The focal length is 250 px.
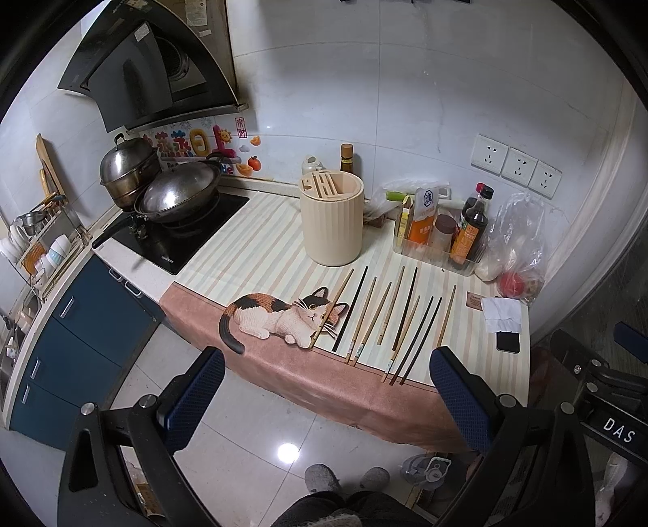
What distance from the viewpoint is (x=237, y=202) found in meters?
0.836

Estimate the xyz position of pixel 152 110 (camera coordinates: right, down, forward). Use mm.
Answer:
(-520, -491, 482)

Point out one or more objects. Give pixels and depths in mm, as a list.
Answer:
- wok (177, 194): 654 mm
- white paper (502, 314): 500 mm
- striped counter mat (259, 259): 654 mm
- phone (508, 343): 460 mm
- plastic bag (514, 251): 496 mm
- cream ribbed utensil holder (331, 221): 520 mm

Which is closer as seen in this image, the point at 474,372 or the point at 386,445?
the point at 474,372

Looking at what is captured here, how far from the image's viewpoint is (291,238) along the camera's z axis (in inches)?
27.62

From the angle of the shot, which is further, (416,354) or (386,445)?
(386,445)

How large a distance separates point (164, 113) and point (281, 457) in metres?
1.540

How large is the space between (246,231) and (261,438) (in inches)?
37.11

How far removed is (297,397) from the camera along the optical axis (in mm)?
558

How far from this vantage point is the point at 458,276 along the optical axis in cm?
59.7

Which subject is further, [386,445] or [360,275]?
[386,445]

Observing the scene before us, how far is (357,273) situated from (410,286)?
134 millimetres

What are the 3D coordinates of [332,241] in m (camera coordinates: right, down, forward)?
(0.015, -0.077, 0.566)

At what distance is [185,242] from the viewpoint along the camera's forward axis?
28.02 inches

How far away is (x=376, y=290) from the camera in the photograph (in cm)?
58.2

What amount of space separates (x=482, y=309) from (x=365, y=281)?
12.27 inches

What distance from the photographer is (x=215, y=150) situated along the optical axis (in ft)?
2.689

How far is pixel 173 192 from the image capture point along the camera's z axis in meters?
0.647
